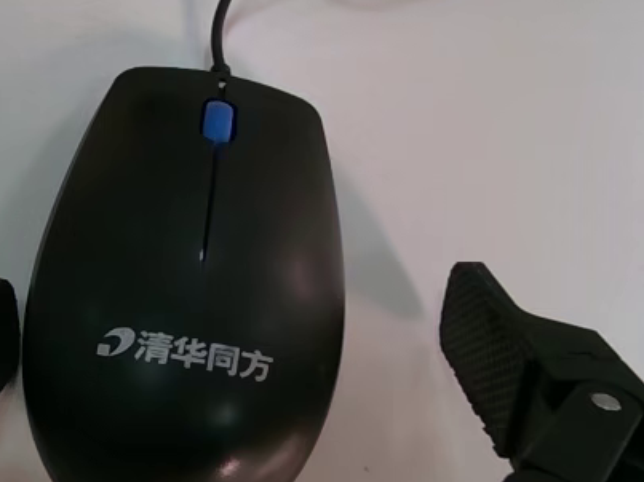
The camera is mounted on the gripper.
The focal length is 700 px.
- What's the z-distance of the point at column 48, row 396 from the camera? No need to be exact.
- 11cm
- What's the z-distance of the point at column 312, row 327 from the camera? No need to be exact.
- 13cm
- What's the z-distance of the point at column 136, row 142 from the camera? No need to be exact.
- 13cm
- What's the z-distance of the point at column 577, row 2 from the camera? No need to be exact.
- 24cm
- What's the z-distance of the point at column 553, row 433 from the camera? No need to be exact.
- 10cm
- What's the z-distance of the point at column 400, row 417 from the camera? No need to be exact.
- 15cm
